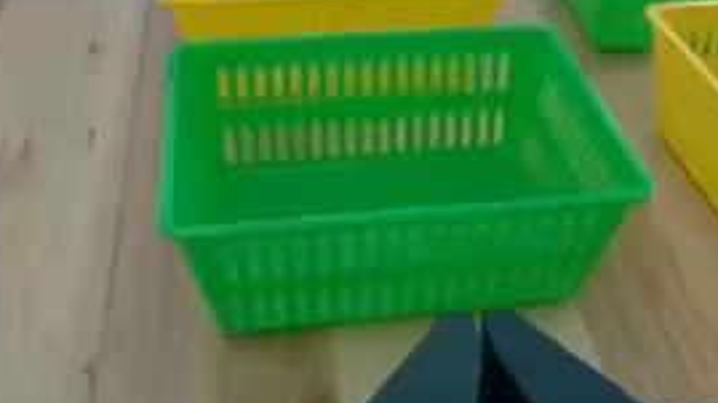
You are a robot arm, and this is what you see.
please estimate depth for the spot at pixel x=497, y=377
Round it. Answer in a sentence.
The distance between the camera and the spot at pixel x=497, y=377 comes out to 0.09 metres.

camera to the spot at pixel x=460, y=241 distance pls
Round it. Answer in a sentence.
The spot at pixel x=460, y=241 lies at roughly 0.27 metres from the camera.

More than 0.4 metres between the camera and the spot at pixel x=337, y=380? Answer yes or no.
no

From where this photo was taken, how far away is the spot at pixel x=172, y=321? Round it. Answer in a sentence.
In this image, the depth of the spot at pixel x=172, y=321 is roughly 0.30 metres.

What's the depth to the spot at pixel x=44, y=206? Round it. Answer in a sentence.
The spot at pixel x=44, y=206 has a depth from the camera of 0.35 metres.

